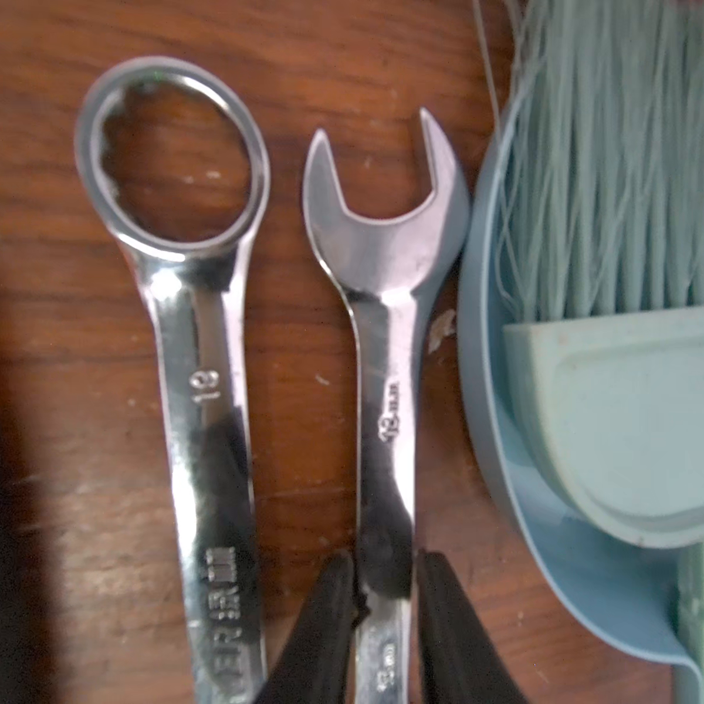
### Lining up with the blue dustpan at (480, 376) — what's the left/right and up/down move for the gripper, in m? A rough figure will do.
right 0.03 metres, up 0.05 metres

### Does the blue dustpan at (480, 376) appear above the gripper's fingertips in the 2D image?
yes

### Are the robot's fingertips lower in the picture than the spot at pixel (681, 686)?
no

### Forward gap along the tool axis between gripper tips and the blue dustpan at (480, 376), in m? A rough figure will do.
0.01 metres

